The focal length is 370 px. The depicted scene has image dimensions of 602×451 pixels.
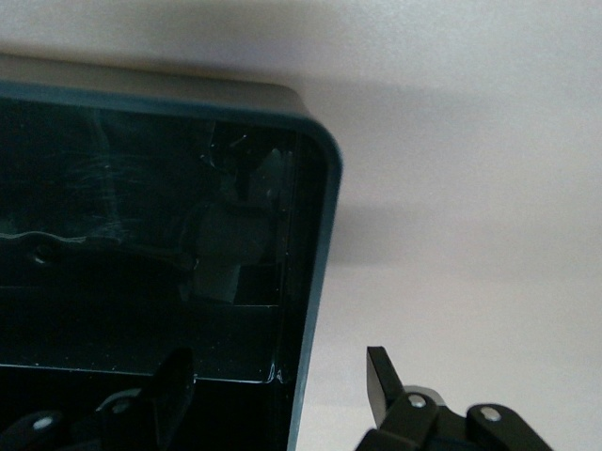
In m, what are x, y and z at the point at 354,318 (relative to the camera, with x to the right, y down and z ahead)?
(0.036, 0.065, 0.256)

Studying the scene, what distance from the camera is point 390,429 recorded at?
0.307 feet

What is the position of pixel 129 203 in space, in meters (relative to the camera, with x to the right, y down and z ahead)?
(-0.102, -0.014, 0.212)

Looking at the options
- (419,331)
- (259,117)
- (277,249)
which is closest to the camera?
(259,117)

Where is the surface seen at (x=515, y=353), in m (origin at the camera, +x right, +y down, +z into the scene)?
(0.162, 0.097, 0.274)

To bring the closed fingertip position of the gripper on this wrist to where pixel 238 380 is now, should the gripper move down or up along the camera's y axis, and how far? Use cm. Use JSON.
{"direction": "down", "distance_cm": 6.2}

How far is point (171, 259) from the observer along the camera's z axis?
232mm

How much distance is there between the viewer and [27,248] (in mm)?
226

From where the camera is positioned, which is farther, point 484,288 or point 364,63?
point 484,288

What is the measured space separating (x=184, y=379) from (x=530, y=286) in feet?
0.731

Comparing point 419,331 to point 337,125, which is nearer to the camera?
point 337,125

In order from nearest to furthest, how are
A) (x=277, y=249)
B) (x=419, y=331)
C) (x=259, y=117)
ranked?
(x=259, y=117)
(x=277, y=249)
(x=419, y=331)

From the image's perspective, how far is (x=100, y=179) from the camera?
204 mm

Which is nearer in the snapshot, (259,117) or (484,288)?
(259,117)

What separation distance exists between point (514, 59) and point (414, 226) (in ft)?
0.325

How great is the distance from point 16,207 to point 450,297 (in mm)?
277

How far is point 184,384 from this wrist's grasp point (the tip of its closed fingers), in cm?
4.2

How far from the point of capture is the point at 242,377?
28.6 cm

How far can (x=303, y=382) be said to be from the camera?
0.507 ft

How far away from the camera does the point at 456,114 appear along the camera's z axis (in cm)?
18.6

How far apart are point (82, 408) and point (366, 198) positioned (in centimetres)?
24.8

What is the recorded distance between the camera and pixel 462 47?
171 mm

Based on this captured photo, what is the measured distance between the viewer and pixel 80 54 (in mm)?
173

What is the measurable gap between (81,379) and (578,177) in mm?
363

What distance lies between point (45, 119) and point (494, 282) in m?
0.282

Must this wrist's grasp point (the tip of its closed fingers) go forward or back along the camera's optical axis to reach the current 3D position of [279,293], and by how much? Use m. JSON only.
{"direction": "forward", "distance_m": 0.080}

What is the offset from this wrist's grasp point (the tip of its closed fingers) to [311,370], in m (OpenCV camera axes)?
(0.017, 0.053, 0.121)
